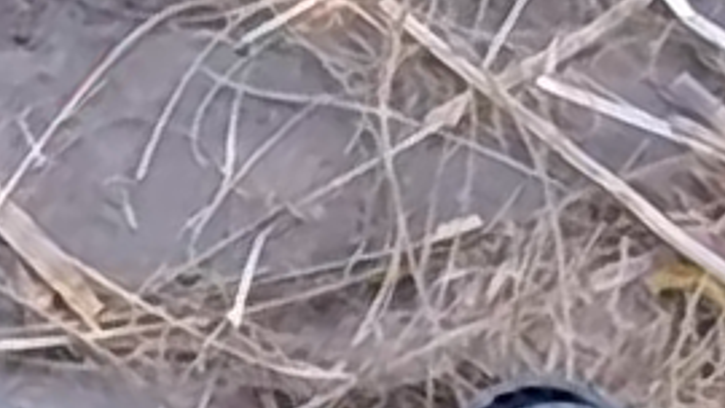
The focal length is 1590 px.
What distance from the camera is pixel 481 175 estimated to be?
3.976 feet

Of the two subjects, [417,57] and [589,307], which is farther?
[417,57]

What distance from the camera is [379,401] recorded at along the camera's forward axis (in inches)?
43.24

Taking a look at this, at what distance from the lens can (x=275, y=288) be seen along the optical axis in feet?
3.795

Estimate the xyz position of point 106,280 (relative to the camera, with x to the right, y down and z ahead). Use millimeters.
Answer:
(-183, 55, 1145)

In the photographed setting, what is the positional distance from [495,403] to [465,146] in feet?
0.739

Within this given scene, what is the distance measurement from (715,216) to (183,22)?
44.8cm

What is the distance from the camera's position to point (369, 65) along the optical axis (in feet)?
4.144

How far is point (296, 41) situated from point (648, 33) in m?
0.294

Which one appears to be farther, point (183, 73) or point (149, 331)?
point (183, 73)

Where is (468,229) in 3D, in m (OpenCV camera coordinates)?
(0.079, 0.019, 1.176)

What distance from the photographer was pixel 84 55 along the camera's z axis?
1.262 meters

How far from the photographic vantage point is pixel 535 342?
1124 mm

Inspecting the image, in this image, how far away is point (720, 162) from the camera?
120.3 cm

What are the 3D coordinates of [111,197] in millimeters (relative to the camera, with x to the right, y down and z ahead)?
(-186, -5, 1190)

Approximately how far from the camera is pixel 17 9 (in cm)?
128.1

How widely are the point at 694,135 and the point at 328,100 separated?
285 millimetres

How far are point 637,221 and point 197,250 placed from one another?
1.070 feet

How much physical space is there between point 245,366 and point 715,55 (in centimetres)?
47.7

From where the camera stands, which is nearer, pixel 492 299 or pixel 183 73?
pixel 492 299

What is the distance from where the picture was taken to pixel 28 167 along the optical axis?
3.905ft
